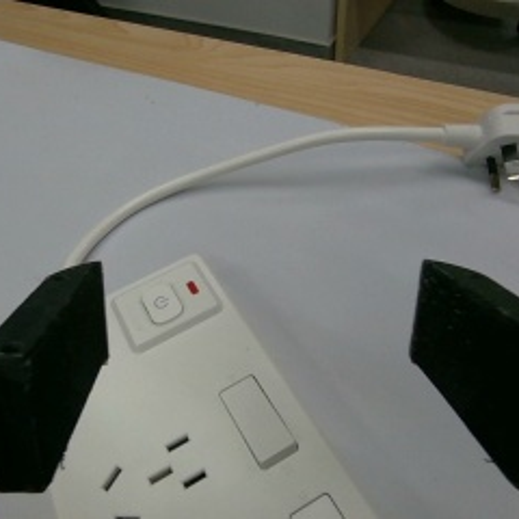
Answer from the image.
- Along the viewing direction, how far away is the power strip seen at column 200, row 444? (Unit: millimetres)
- 152 millimetres
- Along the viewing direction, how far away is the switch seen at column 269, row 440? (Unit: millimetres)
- 148 millimetres
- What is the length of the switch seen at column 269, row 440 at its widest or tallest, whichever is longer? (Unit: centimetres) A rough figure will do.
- 3 centimetres
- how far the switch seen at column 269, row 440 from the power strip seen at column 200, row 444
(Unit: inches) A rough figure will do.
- 1 inch
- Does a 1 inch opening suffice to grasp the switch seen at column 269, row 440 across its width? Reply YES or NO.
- YES
